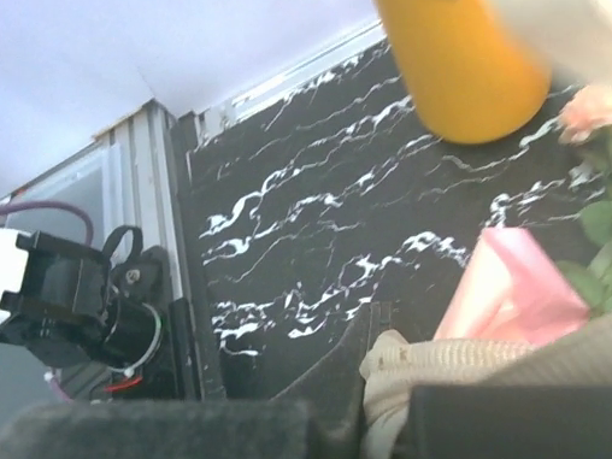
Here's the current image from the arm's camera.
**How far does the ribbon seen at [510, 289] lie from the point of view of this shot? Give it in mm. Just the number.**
271

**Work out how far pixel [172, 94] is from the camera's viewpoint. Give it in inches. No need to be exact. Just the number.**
27

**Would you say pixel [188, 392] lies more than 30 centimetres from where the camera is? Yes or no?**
Yes

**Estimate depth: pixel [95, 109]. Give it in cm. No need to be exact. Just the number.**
69

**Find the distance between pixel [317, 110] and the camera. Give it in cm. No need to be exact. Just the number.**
56

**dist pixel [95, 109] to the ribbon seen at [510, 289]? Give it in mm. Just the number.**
587

